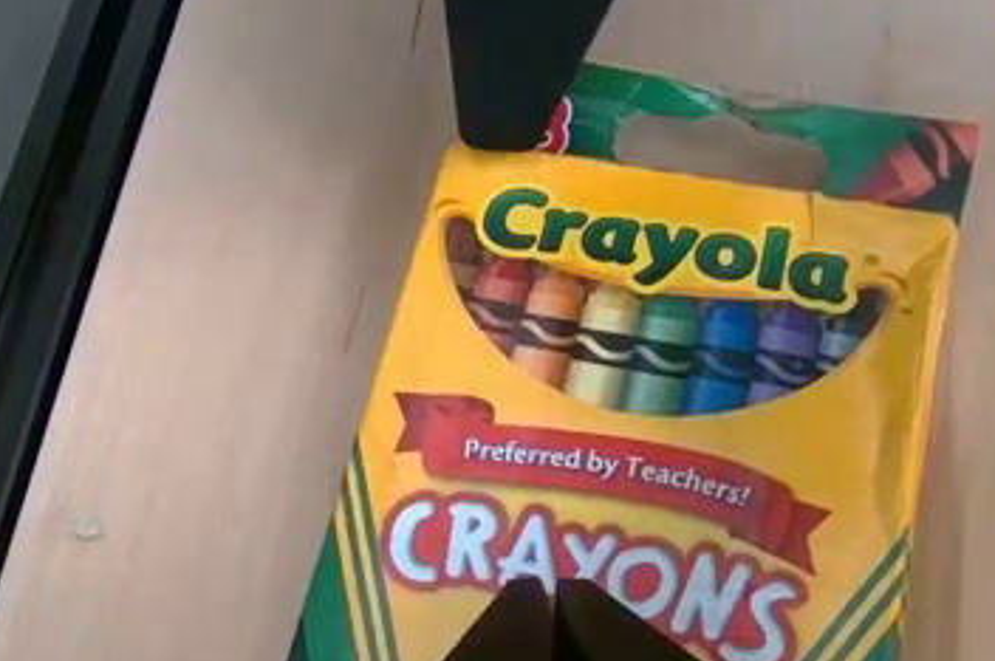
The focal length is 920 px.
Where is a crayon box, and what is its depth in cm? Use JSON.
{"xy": [645, 422], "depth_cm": 11.8}
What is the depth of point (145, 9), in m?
0.158
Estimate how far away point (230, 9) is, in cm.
15.6
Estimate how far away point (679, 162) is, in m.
0.132
